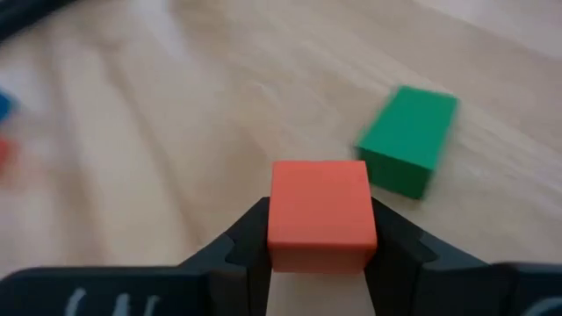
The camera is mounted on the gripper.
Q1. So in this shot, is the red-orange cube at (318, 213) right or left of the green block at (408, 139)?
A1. left

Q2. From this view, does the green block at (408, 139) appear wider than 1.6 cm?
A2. yes

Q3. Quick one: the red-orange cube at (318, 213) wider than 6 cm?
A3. no

